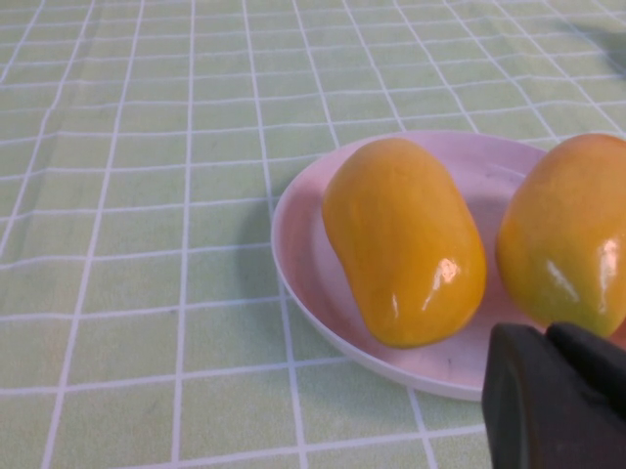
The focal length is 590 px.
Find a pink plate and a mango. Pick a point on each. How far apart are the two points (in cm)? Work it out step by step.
Pink plate: pixel (487, 166), depth ≈ 35.7 cm
Mango: pixel (401, 229), depth ≈ 23.8 cm
Difference across the image ≈ 8.1 cm
Depth difference = 35.7 − 23.8 = 11.9 cm
Distance = √(difference across the image² + depth difference²) = √(8.1² + 11.9²) = 14.4 cm
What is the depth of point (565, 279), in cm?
22.8
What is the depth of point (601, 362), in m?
0.093
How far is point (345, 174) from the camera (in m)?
0.278
